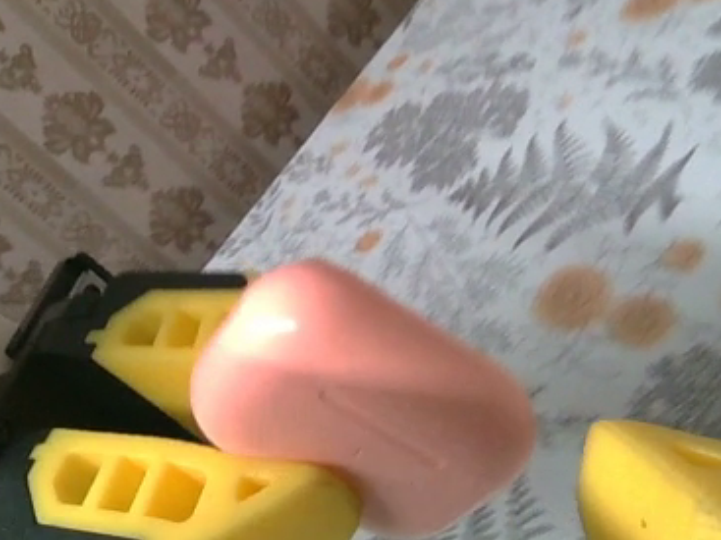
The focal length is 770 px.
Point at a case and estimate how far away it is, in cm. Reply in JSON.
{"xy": [364, 387], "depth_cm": 12.3}
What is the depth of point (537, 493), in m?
0.336
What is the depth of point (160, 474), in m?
0.142
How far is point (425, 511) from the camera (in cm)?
13.8
